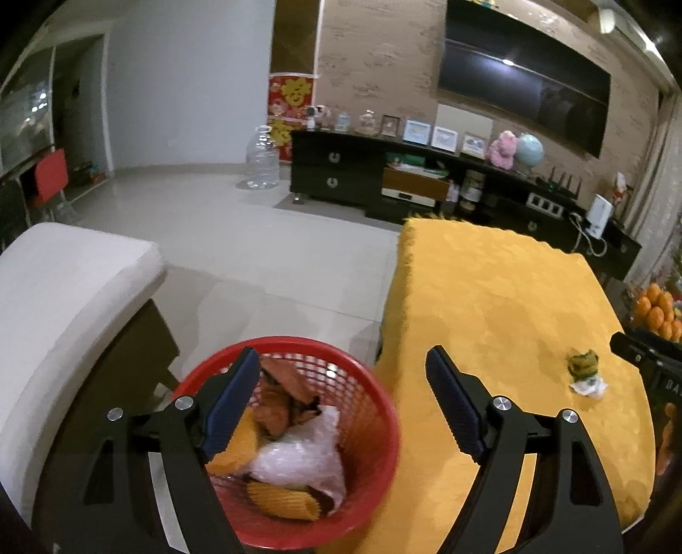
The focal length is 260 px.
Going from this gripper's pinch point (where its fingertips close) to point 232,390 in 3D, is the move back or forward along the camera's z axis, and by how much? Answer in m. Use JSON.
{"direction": "back", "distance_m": 0.047}

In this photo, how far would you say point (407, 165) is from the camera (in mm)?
1256

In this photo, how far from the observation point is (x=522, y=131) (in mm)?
1176

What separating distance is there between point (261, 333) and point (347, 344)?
0.261m

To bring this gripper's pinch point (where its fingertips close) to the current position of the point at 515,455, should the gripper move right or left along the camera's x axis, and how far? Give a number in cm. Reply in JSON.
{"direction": "right", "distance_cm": 4.8}

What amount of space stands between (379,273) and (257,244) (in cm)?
54.8

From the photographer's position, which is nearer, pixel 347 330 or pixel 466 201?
pixel 347 330

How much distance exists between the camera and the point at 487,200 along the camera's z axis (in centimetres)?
122.2

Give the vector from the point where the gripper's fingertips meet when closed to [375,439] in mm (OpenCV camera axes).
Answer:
(31, 107, 80)

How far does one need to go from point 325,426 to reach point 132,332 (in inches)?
14.52

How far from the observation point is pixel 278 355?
0.272 metres

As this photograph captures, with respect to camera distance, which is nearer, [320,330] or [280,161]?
[320,330]

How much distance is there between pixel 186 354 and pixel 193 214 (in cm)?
99.3

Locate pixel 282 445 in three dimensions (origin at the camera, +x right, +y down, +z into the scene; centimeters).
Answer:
(-5.8, 15.9, 22.1)

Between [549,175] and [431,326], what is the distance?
1.792m

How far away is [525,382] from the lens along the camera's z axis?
0.246m

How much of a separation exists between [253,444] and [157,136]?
2.806m

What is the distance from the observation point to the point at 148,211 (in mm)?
1375

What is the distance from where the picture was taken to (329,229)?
1.271m

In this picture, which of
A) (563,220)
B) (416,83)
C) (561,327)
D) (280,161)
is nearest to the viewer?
(561,327)

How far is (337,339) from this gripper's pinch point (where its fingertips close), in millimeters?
657

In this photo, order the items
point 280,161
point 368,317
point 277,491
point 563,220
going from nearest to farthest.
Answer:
point 277,491 → point 368,317 → point 563,220 → point 280,161

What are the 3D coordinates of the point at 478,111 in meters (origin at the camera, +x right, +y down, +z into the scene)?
(0.840, -1.064, 1.210)

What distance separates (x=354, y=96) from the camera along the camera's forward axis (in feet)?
4.480

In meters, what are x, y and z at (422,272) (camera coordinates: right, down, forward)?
(0.124, -0.018, 0.395)

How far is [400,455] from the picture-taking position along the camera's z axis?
0.187 meters
